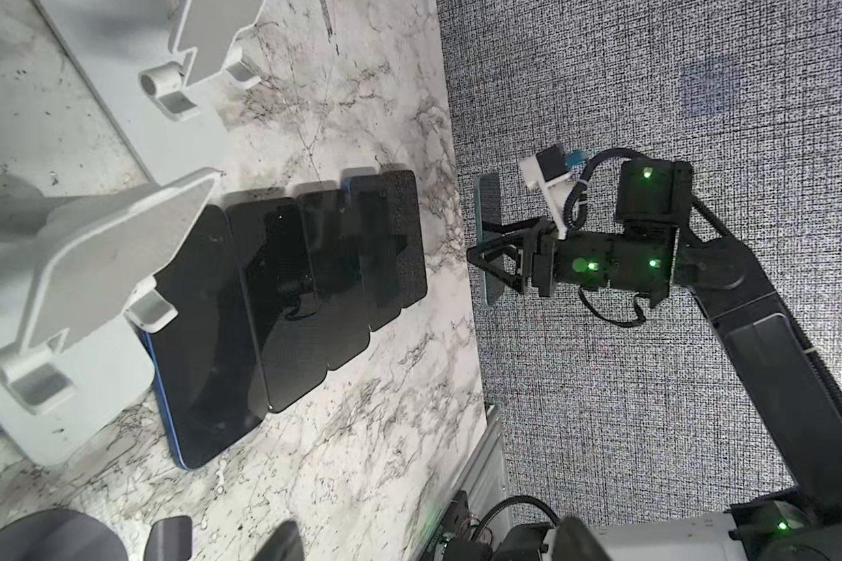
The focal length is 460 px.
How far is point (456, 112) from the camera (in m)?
0.760
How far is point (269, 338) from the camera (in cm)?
33.8
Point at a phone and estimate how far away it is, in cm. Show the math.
Position in the image: (210, 387)
Edges: (147, 349), (250, 325)
Size in the image = sqrt((250 - 147)**2 + (349 - 325)**2) = 106 px
Physical size ~ 6.9 cm
Depth = focal length * physical size / size in the image = 460 * 6.9 / 106 = 29.9 cm
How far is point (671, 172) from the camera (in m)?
0.456
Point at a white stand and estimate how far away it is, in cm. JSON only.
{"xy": [101, 1], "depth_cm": 23.9}
